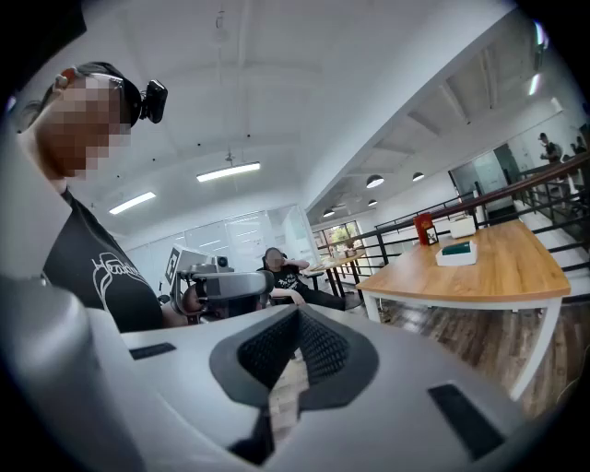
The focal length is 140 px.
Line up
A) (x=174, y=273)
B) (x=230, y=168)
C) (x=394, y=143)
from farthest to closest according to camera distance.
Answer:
(x=394, y=143) → (x=230, y=168) → (x=174, y=273)

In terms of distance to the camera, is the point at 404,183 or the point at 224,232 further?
the point at 404,183

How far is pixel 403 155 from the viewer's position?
4.336 metres

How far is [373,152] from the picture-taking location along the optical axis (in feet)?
13.088

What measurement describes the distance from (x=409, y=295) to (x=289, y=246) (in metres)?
3.435

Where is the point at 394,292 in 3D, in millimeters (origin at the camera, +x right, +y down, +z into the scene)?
(469, 275, 568)

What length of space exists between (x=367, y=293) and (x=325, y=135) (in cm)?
279.6

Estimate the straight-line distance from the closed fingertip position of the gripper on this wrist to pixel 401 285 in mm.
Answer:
743

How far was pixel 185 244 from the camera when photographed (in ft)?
9.504

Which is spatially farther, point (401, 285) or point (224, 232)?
point (224, 232)

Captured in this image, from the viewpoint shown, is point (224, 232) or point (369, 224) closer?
point (224, 232)

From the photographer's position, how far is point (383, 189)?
20.062 feet

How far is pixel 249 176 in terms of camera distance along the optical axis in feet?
11.378

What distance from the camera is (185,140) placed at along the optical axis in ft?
6.615

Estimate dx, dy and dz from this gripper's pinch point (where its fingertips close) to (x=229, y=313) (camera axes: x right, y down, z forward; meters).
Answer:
(-0.089, 0.057, 0.063)

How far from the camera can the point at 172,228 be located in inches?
111.61

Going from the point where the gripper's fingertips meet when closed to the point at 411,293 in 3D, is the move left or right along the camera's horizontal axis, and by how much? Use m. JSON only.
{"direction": "right", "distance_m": 0.506}

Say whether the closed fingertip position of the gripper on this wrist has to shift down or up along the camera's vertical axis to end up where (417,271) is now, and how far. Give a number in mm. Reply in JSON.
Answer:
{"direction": "down", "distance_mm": 153}

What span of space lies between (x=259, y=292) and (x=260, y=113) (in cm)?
324.5

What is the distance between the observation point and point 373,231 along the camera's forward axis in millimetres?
2047

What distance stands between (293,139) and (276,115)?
820 mm

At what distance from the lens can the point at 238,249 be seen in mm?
3262

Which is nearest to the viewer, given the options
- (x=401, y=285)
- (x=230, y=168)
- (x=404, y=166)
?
(x=401, y=285)

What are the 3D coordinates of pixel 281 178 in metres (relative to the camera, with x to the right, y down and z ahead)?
(-0.448, -1.655, 3.802)

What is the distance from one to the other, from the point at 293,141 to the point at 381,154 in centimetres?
334.6

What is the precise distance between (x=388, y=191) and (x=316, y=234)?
13.877 feet

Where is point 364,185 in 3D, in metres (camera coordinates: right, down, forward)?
(3.157, -2.361, 5.949)
